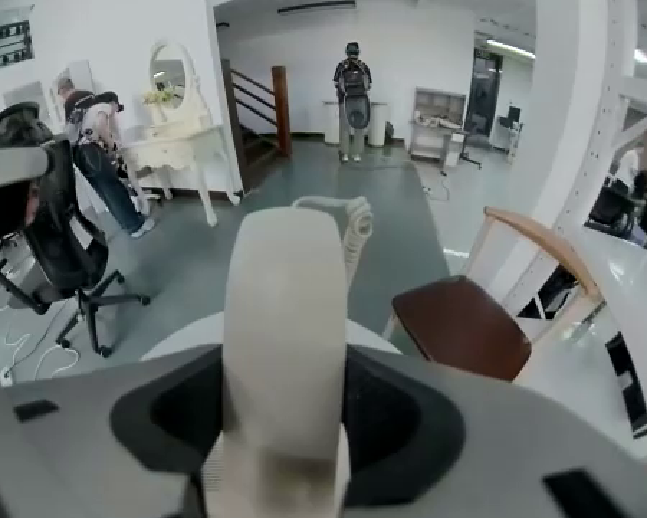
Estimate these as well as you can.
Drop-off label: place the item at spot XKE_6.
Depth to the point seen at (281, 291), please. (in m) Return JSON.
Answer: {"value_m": 0.09}
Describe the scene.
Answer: A wide-angle view shows an indoor space with white walls and a grey-green floor. One person leans over near a white vanity table on the left, while another stands at the back wearing something on their back. A black office chair is on the left and a wooden chair with a brown seat is on the right.
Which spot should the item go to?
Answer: The item should go to spot XKE_6.
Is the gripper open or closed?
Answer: Can't tell from this view
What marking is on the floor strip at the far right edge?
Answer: Black and white blocks
